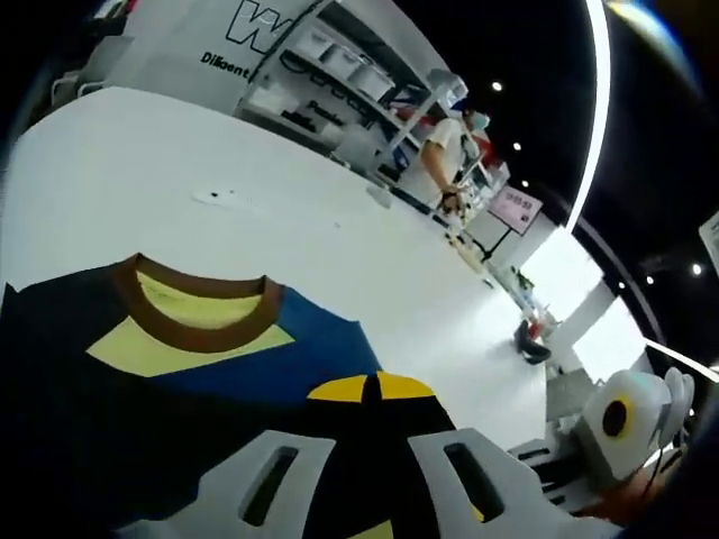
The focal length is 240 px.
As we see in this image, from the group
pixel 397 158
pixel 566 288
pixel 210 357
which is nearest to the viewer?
pixel 210 357

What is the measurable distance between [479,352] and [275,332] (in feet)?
1.282

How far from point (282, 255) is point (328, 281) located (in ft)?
0.202

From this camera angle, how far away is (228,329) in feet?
0.479

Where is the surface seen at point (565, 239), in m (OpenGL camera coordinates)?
(4.368, 0.645, -3.787)

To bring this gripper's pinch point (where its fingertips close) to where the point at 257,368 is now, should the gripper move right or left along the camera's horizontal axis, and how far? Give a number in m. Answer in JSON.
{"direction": "left", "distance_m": 0.069}

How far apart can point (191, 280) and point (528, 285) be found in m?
3.906

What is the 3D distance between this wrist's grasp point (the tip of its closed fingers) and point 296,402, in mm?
60

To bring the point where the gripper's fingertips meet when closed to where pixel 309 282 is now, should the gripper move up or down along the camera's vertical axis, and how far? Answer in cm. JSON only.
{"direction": "up", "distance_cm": 3.6}

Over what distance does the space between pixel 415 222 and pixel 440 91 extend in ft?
6.793

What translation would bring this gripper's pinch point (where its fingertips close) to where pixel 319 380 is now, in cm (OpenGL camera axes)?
(-3.1, -3.2, -3.8)

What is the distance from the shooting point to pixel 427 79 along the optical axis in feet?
6.962

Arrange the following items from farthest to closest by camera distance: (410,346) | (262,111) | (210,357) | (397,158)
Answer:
(397,158), (262,111), (410,346), (210,357)

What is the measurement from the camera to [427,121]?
2.518 m

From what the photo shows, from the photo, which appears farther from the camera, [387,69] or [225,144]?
[387,69]

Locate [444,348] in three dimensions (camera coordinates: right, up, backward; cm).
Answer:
(11.9, -11.9, -32.9)

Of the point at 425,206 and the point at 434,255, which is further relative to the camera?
the point at 425,206

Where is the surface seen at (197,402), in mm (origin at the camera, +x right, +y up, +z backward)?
(-94, -75, -93)

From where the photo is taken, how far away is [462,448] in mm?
48

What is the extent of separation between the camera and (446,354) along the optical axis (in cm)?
32.2

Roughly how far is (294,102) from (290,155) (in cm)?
168.8

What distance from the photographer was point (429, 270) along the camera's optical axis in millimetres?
588

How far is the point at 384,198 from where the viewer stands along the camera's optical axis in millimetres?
845

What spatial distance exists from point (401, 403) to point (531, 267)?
17.866 feet

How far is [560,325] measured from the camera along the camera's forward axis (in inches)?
137.97

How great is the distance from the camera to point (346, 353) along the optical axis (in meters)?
0.199
